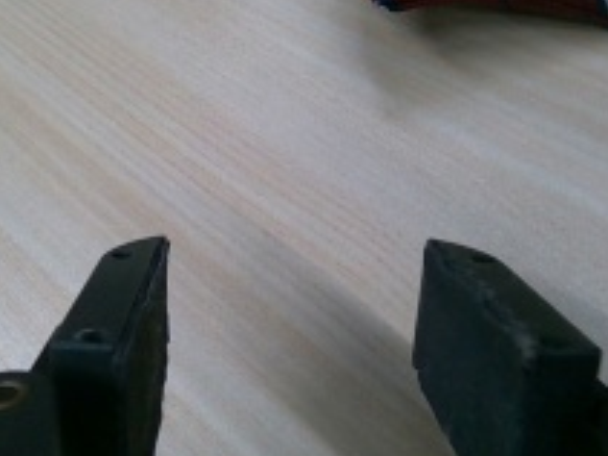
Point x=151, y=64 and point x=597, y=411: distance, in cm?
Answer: 13.1 cm
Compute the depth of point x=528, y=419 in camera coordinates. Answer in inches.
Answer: 2.9 in
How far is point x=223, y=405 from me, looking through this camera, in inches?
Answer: 5.2 in
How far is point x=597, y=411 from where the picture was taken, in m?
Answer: 0.072 m
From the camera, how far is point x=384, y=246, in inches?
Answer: 5.4 in
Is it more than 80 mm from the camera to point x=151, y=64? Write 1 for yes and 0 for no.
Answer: 1
